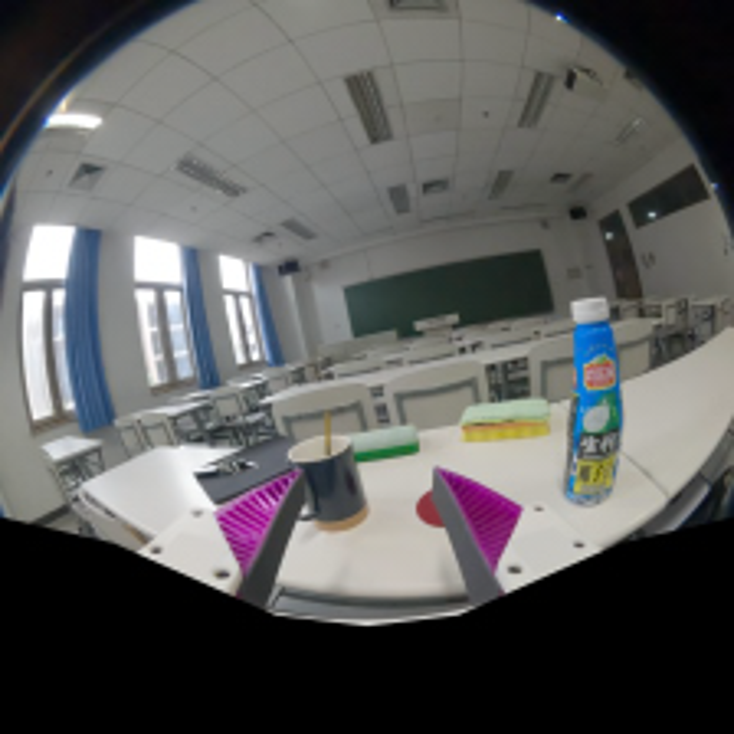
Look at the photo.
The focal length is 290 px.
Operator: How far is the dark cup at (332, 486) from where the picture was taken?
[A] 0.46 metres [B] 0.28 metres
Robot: B
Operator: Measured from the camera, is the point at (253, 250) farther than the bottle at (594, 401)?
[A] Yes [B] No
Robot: A
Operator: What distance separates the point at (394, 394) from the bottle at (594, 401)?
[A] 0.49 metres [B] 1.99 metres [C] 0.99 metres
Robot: C
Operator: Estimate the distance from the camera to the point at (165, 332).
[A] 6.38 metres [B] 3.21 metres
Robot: B
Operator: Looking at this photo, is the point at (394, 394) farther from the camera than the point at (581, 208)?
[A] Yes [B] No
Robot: B
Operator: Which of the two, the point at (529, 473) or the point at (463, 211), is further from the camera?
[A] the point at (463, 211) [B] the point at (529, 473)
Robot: A
